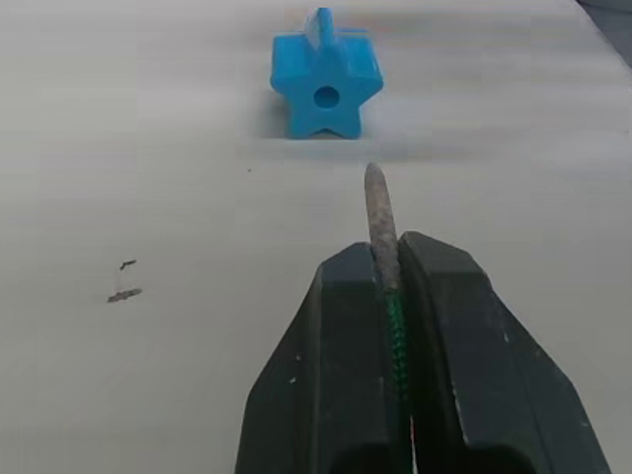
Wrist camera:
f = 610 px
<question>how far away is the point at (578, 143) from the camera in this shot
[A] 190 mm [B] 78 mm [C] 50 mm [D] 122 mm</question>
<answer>A</answer>
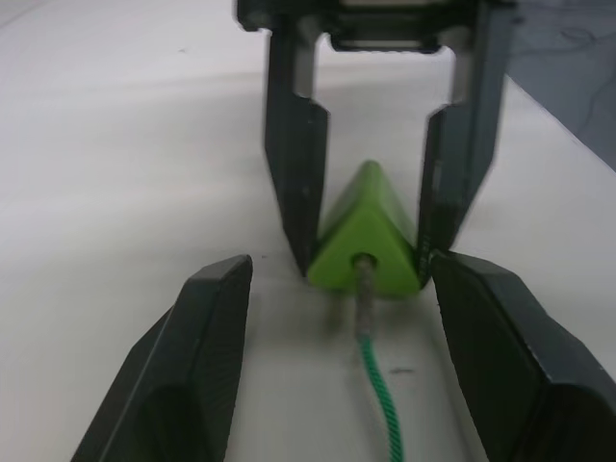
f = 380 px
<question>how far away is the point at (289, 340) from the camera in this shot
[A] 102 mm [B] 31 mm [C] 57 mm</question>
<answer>A</answer>
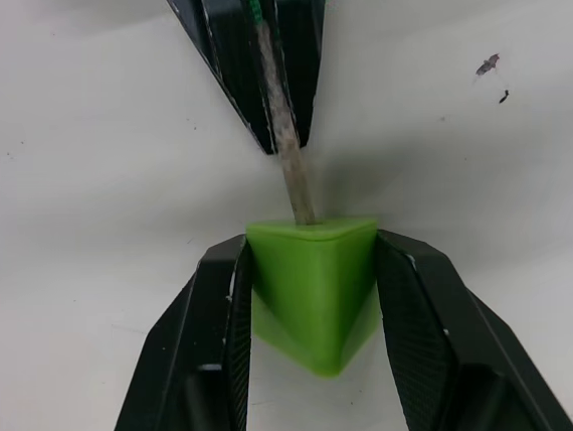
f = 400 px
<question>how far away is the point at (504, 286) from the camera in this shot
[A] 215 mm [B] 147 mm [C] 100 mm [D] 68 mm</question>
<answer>C</answer>
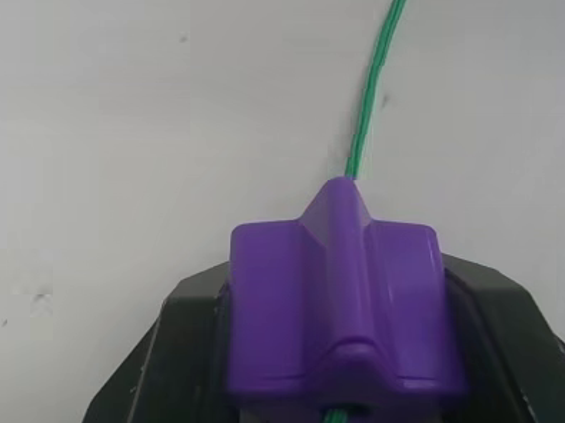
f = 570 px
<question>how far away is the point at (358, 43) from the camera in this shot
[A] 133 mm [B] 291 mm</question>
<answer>A</answer>
